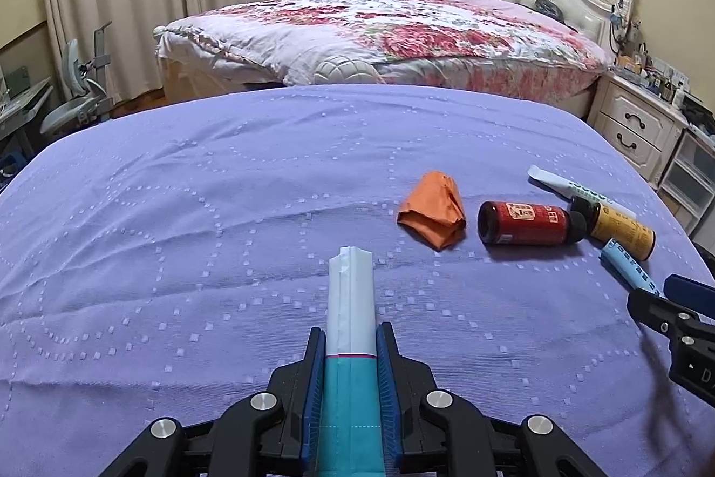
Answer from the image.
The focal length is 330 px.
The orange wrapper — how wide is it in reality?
roughly 1.5 in
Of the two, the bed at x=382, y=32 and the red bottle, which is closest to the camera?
The red bottle is in front.
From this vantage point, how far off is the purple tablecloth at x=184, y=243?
Around 6.9 in.
